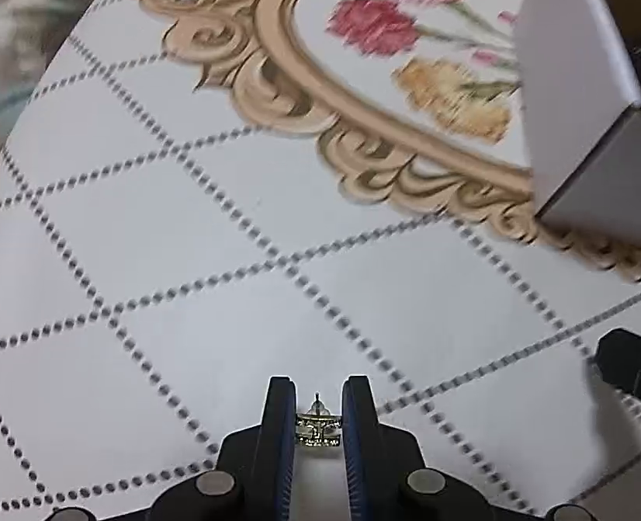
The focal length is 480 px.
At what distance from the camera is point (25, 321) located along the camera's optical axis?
14.8cm

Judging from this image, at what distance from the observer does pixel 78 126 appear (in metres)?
0.181

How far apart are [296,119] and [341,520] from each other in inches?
5.87

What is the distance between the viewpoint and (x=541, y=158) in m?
0.175

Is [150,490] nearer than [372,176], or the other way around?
[150,490]

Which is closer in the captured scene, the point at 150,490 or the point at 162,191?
the point at 150,490

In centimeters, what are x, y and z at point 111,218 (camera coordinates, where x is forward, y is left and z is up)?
(16.6, 7.8, 1.6)

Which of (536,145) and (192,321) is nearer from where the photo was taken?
(192,321)

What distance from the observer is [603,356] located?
0.142 metres

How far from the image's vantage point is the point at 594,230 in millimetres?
174

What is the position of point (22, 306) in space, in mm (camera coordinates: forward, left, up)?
(150, 109, -17)

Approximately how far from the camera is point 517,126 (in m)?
0.195

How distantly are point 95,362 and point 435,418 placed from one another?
11.5cm

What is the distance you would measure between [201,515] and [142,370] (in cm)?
9.1

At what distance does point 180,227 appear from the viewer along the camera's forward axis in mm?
166

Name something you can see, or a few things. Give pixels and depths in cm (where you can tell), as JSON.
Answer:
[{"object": "small gold ring", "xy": [317, 428]}, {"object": "round table", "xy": [195, 220], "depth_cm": 16.7}]

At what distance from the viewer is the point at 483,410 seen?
147mm

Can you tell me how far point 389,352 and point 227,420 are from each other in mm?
57
